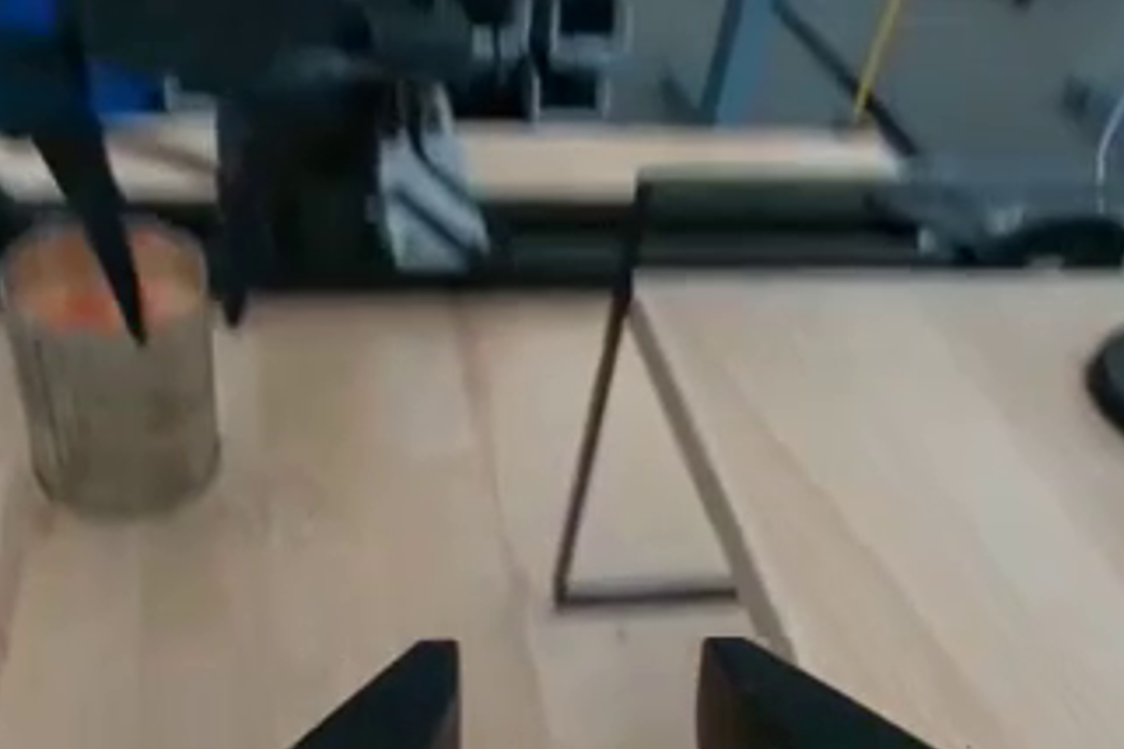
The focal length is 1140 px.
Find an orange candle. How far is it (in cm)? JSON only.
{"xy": [124, 379], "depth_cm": 41.2}
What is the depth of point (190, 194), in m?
0.594
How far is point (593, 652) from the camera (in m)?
0.425
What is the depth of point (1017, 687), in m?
0.239
